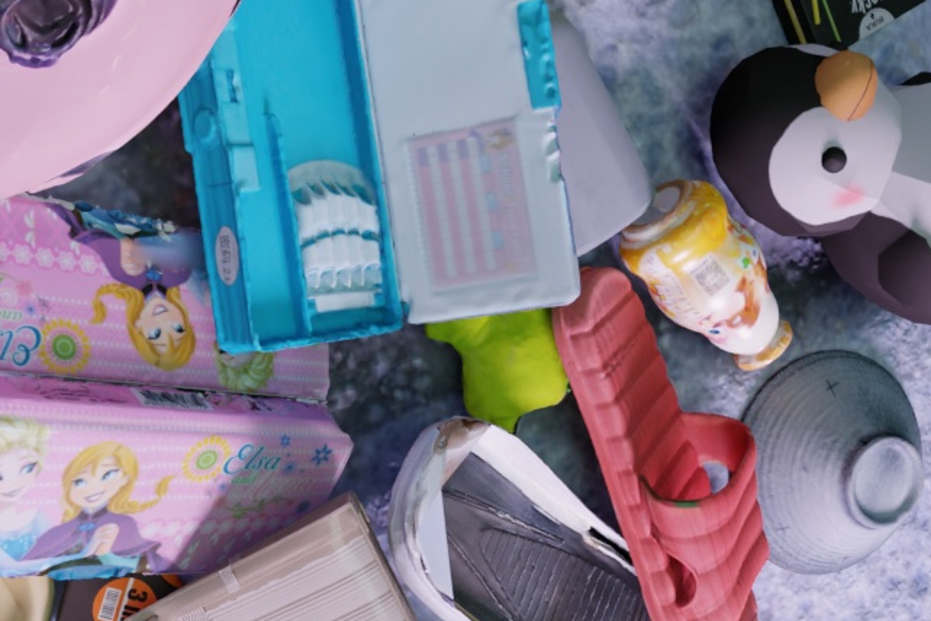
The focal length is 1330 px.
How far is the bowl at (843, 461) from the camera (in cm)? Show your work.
Edges: (835, 349), (835, 572)
Actual size ≈ 12.9 cm
Size in pixels = 572 - 349 = 223 px
Distance = focal length · actual size / size in pixels = 1330 · 12.9 / 223 = 76.9 cm
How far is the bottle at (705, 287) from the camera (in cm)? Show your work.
Edges: (653, 193), (782, 355)
Actual size ≈ 11.1 cm
Size in pixels = √((782 - 653)² + (355 - 193)²) = 207 px
Distance = focal length · actual size / size in pixels = 1330 · 11.1 / 207 = 71.3 cm
